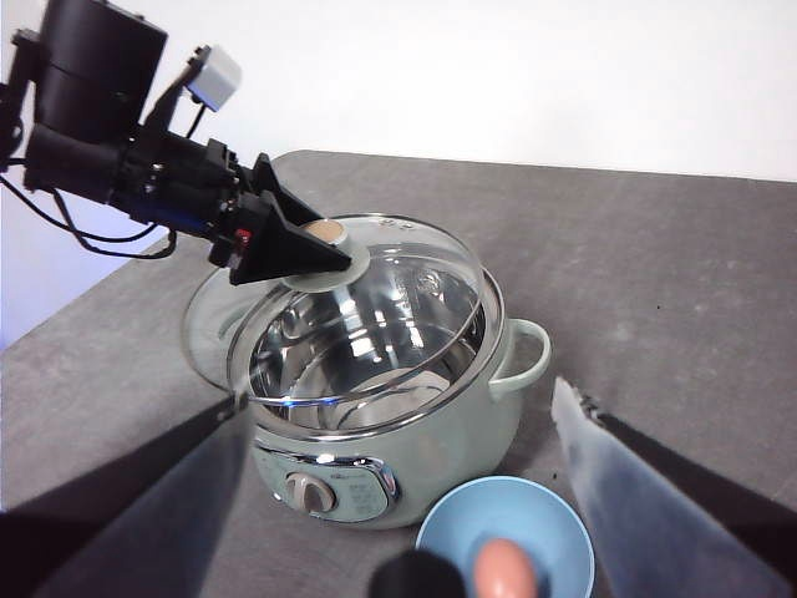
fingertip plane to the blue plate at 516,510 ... 22.2 centimetres
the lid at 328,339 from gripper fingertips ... 40.5 centimetres
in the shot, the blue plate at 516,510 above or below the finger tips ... below
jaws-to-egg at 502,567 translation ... right by 6.5 centimetres, then down by 24.0 centimetres, then forward by 17.7 centimetres
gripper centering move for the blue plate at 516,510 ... right by 8.2 centimetres, then down by 23.1 centimetres
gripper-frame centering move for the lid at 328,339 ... left by 7.5 centimetres, then down by 15.7 centimetres
